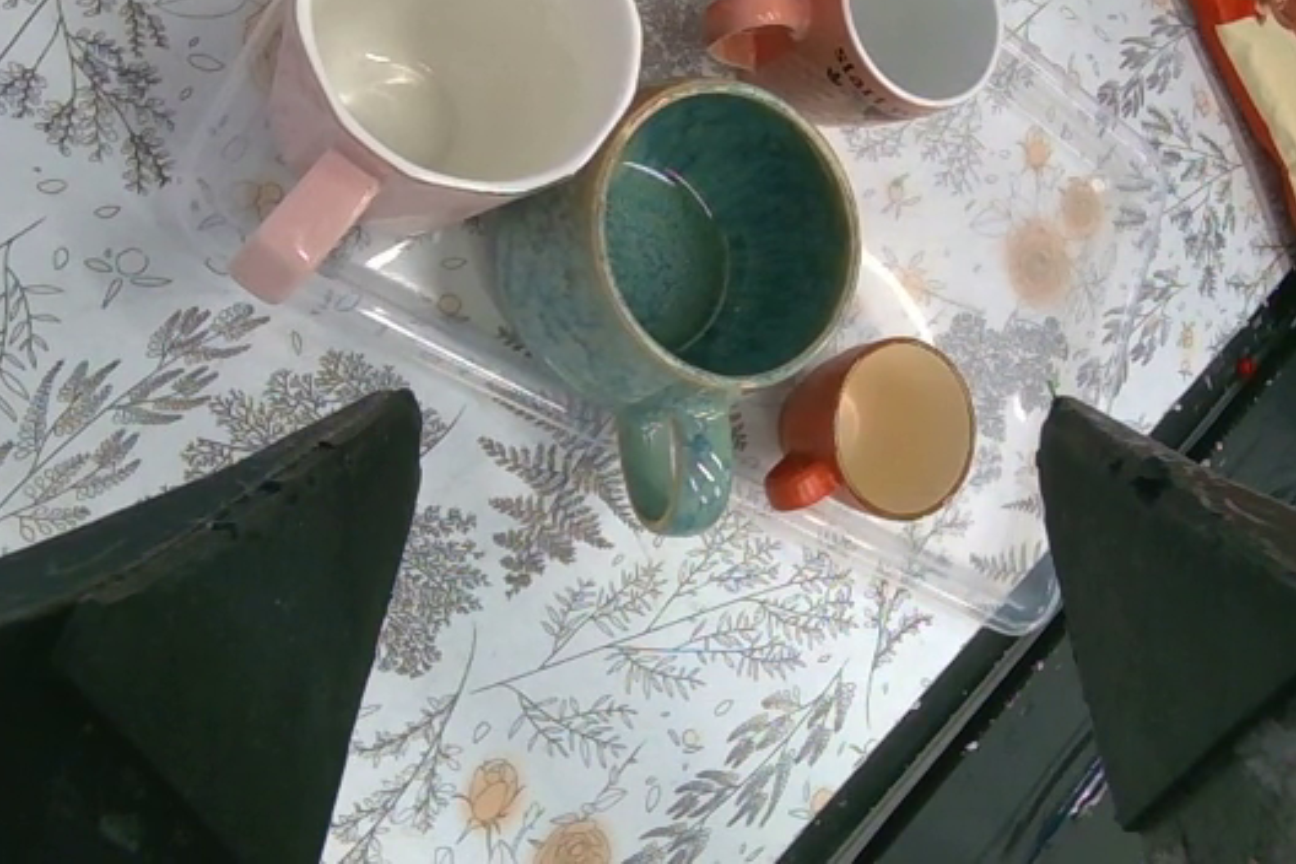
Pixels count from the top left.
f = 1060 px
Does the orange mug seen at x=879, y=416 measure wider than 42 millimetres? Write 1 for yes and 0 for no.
1

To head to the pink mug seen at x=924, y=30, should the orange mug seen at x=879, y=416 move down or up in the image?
up

